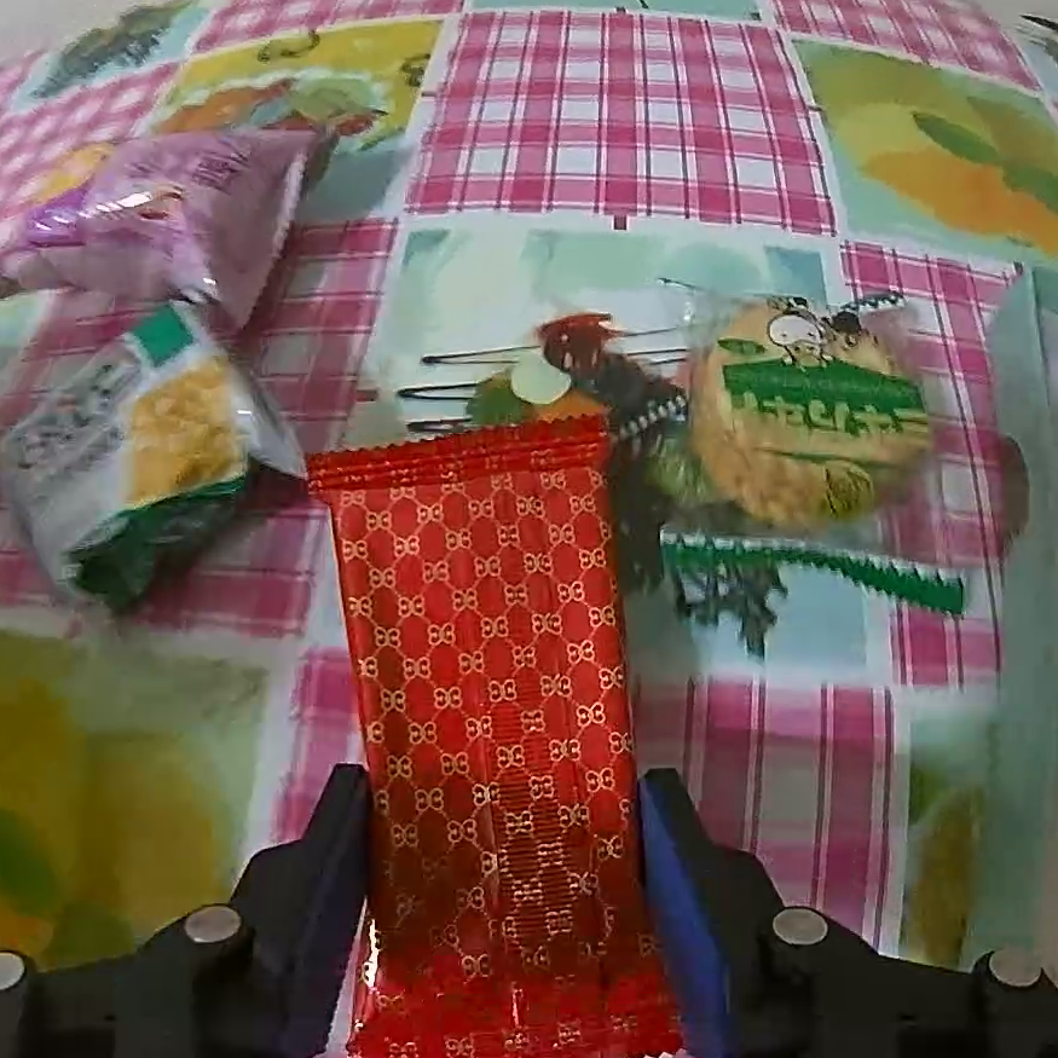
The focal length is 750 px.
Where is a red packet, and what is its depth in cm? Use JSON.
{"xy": [513, 955], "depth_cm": 10.9}
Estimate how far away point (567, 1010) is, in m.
0.10
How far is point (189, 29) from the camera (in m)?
0.25
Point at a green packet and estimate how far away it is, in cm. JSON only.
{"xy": [136, 460], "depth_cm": 14.4}
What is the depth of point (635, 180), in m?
0.18
